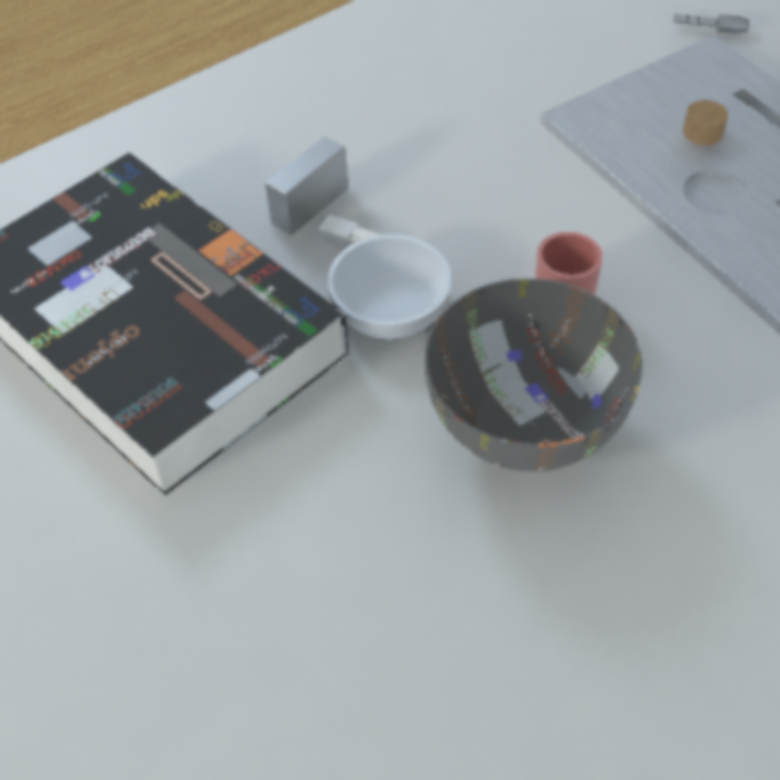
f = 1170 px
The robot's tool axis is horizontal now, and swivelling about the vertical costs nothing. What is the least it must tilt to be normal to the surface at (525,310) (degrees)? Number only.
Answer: 17
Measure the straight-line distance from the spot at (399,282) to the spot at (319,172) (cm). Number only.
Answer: 8.3
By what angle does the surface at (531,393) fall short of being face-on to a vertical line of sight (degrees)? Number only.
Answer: 1
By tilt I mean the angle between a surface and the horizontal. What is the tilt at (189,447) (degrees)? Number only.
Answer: 89
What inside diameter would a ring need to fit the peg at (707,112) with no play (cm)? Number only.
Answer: 2.5
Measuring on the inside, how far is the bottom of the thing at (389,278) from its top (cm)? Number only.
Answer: 1.9
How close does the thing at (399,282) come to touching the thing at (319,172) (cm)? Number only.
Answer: 4.8
